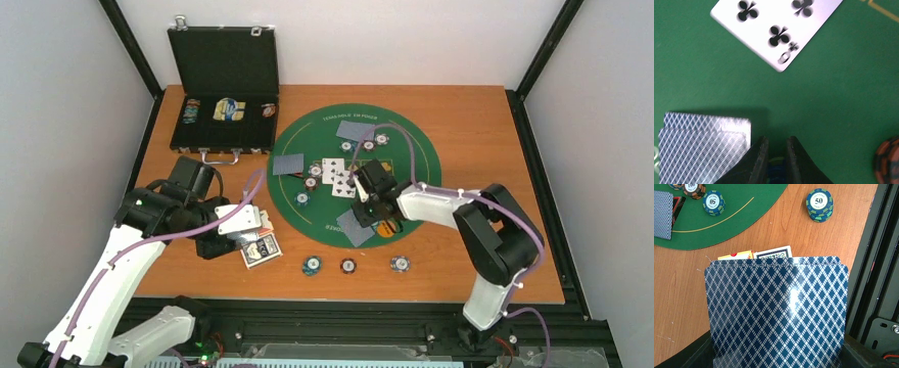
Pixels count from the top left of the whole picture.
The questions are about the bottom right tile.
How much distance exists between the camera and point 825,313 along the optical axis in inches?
2.41

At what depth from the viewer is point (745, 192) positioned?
282mm

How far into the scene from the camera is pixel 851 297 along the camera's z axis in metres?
0.28

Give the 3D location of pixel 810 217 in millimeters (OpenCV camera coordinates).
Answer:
(58, -98, 261)

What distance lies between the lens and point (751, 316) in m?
0.06

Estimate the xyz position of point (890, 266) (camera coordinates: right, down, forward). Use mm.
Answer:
(186, -15, 253)

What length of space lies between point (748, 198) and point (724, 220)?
2.38 inches

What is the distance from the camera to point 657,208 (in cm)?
30.1

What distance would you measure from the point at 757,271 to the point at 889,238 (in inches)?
10.95

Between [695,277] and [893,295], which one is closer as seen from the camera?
[893,295]

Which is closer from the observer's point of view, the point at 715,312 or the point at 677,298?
the point at 715,312

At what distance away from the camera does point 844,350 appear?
0.209ft

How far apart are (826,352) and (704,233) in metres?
0.31

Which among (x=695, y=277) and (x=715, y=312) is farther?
(x=695, y=277)

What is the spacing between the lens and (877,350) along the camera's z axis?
0.818ft

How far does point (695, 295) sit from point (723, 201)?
18.8 cm

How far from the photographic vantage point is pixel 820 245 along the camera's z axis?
0.872 feet

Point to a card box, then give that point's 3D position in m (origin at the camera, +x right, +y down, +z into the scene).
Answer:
(773, 253), at (-0.006, -0.037, 0.259)
